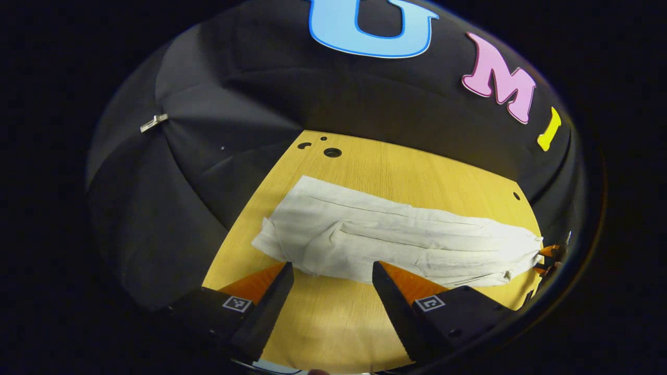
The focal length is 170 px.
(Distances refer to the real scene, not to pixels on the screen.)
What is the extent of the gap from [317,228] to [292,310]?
0.171m

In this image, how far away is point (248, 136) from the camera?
1.622ft

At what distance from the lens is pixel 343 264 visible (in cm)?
24.6

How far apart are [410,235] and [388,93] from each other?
0.386 metres

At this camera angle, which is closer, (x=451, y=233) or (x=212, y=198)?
(x=451, y=233)

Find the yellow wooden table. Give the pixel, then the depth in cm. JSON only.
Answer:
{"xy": [396, 172], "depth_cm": 43.9}

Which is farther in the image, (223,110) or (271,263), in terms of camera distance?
(223,110)

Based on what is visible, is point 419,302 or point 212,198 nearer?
point 419,302

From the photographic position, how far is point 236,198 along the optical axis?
21.16 inches

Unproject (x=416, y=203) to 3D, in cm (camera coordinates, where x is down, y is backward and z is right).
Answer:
(3.7, -35.5, 19.5)

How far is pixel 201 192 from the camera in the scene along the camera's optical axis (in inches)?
19.25

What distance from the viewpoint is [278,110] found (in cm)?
44.9

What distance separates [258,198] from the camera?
34.5 cm

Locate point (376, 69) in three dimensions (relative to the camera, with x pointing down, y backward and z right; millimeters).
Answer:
(-322, -282, 101)

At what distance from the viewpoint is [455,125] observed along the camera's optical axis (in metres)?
0.363

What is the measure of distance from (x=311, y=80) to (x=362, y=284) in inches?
20.18

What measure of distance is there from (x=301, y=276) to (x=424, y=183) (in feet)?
1.293

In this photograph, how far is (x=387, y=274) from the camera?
11.2 cm

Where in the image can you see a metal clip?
(153, 122)
